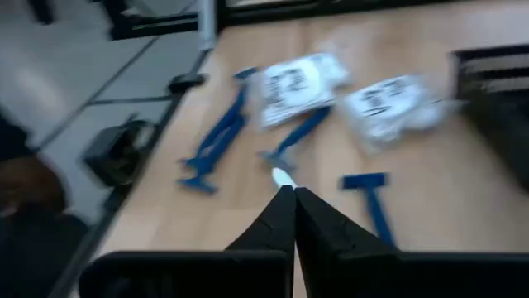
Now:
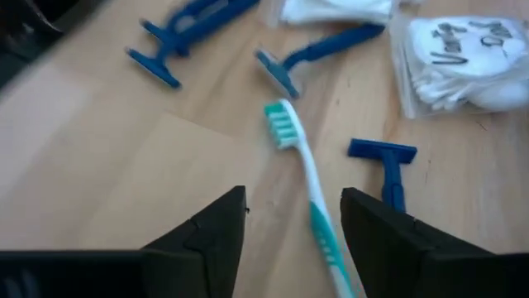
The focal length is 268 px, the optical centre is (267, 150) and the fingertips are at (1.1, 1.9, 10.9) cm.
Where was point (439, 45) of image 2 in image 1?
[367, 105]
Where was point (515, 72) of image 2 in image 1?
[421, 102]
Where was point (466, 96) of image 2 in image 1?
[402, 126]
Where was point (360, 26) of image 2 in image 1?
[316, 111]
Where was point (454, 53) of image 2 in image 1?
[380, 105]
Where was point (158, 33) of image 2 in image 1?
[191, 163]
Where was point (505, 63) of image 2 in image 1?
[412, 99]
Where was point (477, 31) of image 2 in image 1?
[387, 89]
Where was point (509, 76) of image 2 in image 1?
[419, 105]
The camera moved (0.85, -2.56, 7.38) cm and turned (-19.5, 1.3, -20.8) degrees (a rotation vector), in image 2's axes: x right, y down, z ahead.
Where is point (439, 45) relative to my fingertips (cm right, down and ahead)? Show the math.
Same point in image 1: (367, 105)
Lens distortion: small
Corrected for the turn = (367, 105) rotated by (19.5, -1.3, 20.8) degrees = (397, 48)
Shift in x = 397 - 439 = -42 px
Pixels from centre = 397 - 267 = 130 px
Depth = (focal length × move right - pixels from centre × move ahead) / shift = (268 × 0.85 - 130 × 7.38) / (-42) = (227.8 - 959.4) / (-42) = -731.6 / (-42) = 17.4 cm
Right of the camera ≈ 11.3 cm
Down from the camera ≈ -6.9 cm
From the fingertips = (right, down, depth) - fingertips = (11.3, -6.9, 17.4) - (1.1, 1.9, 10.9) = (10.2, -8.8, 6.5) cm
Is that point where the fingertips would close? no
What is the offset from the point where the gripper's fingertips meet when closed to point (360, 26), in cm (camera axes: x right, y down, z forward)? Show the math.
Same point in image 1: (316, 111)
Lens distortion: small, but the parallax is too slight for a reliable depth
Depth by eye ≈ 20.8 cm
Right of the camera = (x - centre x) × depth / focal length = (360 - 267) × 20.8 / 268 = 7.2 cm
Down from the camera = (y - centre y) × depth / focal length = (26 - 150) × 20.8 / 268 = -9.6 cm
From the fingertips = (right, down, depth) - fingertips = (7.2, -9.6, 20.8) - (1.1, 1.9, 10.9) = (6.1, -11.5, 9.9) cm
Is that point where the fingertips would close? no
